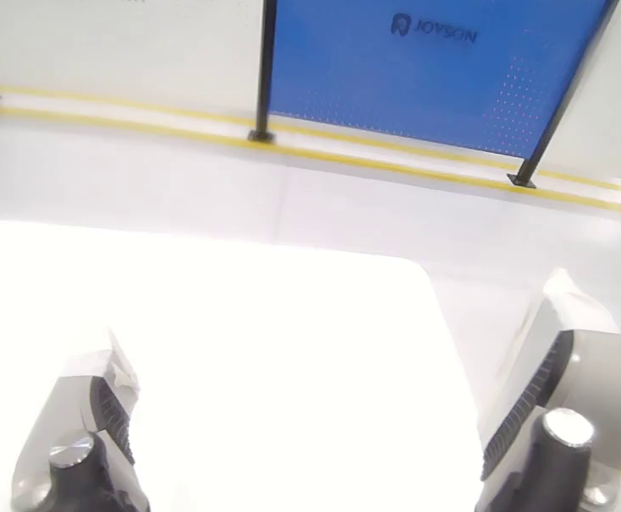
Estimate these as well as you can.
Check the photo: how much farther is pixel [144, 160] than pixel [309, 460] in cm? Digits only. 162
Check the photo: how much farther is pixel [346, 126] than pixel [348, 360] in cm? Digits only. 183
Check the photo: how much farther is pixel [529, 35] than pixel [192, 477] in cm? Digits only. 163
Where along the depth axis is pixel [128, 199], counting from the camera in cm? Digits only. 166
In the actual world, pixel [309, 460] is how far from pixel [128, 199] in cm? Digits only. 162
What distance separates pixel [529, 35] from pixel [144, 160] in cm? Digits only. 184
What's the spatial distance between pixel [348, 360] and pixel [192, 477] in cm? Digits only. 16
